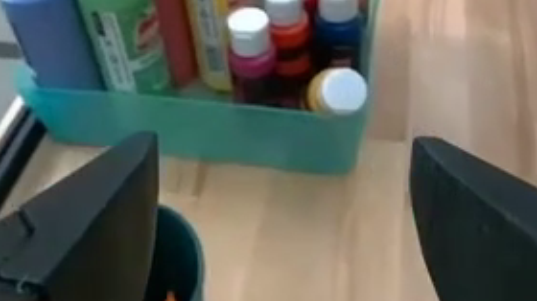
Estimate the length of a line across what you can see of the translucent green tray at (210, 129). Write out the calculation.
Actual span: about 23.5 cm
Edge pixels: (34, 110), (361, 137)
Apparent span = sqrt((361 - 34)^2 + (137 - 110)^2) = 328 px
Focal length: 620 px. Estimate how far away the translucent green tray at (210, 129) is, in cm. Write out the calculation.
Distance = focal length * actual span / apparent span = 620 * 23.5 / 328 = 44.4 cm
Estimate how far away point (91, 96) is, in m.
0.428
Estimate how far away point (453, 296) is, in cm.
9.1
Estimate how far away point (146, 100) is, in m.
0.418
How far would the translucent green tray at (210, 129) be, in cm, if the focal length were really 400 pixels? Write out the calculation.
Distance = focal length * actual span / apparent span = 400 * 23.5 / 328 = 28.7 cm
